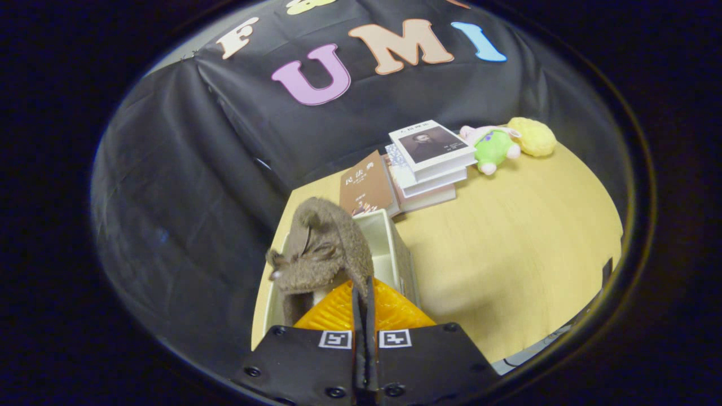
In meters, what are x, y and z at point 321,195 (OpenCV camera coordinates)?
(-0.162, -0.063, 0.669)

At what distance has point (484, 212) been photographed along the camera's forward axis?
36.2 cm

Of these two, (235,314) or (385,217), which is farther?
(235,314)

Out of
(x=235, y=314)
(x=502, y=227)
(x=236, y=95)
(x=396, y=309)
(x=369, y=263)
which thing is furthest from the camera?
(x=236, y=95)

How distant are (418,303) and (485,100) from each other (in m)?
0.882

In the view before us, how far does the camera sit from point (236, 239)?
1.979ft

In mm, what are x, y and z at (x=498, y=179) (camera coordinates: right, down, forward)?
(361, -95, 399)

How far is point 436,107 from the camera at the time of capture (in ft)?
2.047

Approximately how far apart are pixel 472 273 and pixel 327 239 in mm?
291

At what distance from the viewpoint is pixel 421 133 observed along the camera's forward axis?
49.4 cm

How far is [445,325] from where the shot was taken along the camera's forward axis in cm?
6.6

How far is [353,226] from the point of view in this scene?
15.6 cm

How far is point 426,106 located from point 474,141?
0.360 meters

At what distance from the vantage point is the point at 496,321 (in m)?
0.200

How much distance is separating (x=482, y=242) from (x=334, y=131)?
2.476ft

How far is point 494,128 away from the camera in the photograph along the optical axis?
37.1cm

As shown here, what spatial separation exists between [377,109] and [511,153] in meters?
0.558

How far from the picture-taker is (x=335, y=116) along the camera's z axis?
0.700 metres

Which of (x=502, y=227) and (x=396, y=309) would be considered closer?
(x=396, y=309)

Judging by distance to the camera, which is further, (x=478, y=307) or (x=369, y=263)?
(x=478, y=307)

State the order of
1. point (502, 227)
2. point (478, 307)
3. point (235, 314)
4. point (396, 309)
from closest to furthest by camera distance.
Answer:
1. point (396, 309)
2. point (478, 307)
3. point (502, 227)
4. point (235, 314)

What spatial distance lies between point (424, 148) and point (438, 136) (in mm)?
82

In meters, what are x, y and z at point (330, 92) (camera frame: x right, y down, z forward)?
(-0.145, -0.561, 0.613)
